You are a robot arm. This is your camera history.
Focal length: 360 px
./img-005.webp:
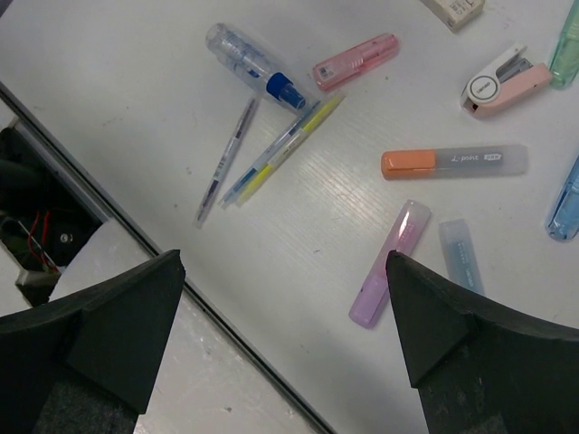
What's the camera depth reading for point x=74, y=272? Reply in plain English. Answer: Its depth is about 392 mm.
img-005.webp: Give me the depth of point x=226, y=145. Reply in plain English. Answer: Somewhere near 373 mm.
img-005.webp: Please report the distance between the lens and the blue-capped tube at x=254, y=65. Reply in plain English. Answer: Maybe 350 mm.
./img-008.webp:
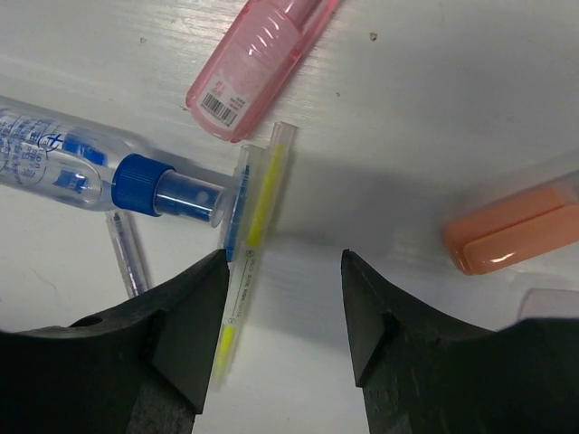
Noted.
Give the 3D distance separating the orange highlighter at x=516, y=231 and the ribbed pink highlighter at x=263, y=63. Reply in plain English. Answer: About 107 mm.
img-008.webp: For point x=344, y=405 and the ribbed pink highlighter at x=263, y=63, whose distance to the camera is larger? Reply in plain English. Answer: I'd go with point x=344, y=405.
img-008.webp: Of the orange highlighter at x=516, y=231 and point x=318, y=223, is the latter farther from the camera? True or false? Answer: true
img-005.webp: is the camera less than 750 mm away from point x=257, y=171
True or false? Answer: true
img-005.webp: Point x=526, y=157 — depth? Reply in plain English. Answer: I'd say 292 mm.
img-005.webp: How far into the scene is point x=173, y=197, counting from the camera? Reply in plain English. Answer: Looks like 381 mm.
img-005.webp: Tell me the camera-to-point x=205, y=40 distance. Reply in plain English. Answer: I'd say 397 mm.
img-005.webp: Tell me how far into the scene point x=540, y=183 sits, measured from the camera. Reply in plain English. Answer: About 294 mm from the camera.
